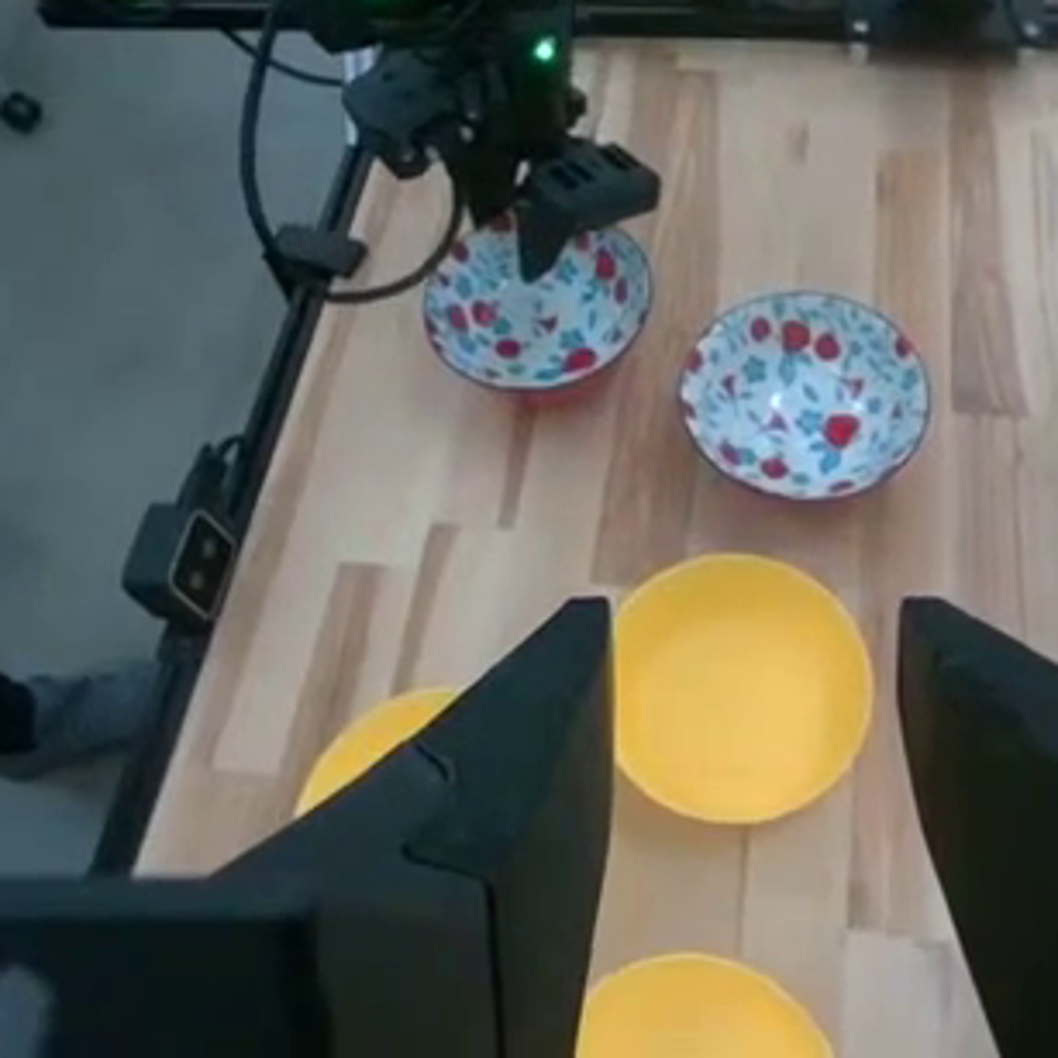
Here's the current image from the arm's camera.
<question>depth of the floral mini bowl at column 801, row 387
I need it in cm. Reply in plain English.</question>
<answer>The floral mini bowl at column 801, row 387 is at a depth of 59.0 centimetres.</answer>
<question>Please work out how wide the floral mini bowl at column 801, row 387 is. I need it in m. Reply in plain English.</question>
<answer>Side to side, the width of the floral mini bowl at column 801, row 387 is about 0.121 metres.</answer>
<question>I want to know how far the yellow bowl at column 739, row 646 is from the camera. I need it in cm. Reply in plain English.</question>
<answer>Seen from the camera, the yellow bowl at column 739, row 646 lies at a depth of 52.9 centimetres.</answer>
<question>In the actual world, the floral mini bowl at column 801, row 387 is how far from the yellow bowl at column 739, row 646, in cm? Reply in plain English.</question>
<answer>The segment joining the floral mini bowl at column 801, row 387 and the yellow bowl at column 739, row 646 has a length of 14.4 centimetres.</answer>
